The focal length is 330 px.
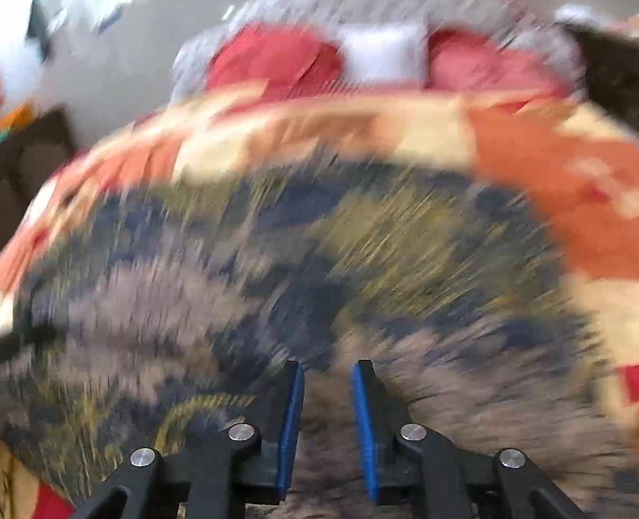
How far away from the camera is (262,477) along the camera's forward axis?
6.1 centimetres

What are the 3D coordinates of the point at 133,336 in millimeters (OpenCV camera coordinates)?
(-107, 42, 161)

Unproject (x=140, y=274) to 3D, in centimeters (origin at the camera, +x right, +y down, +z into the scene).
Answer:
(-13.0, 0.8, 21.0)

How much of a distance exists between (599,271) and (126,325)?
1.123 feet

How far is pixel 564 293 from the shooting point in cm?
14.5

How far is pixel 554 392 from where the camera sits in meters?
0.109

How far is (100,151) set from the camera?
1.478 ft

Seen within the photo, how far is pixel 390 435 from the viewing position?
0.074 meters

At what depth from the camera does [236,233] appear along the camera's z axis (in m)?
0.231

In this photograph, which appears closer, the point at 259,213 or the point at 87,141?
the point at 259,213

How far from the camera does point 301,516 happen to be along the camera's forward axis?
0.093 m

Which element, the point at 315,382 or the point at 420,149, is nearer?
the point at 315,382

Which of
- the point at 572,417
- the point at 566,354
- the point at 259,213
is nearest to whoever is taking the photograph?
the point at 572,417

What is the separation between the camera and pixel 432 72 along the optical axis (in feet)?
2.359

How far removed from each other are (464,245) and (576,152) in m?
0.252

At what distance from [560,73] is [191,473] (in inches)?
46.06

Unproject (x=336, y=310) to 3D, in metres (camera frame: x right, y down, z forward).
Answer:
(0.009, 0.026, 0.165)

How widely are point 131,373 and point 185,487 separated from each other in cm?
10.4

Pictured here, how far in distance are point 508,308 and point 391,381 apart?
3.00 inches

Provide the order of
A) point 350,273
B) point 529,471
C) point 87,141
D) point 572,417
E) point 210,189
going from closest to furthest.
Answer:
1. point 529,471
2. point 572,417
3. point 350,273
4. point 210,189
5. point 87,141

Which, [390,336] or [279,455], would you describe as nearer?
[279,455]

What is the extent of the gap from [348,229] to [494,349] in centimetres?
11.4

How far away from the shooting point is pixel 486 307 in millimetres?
152
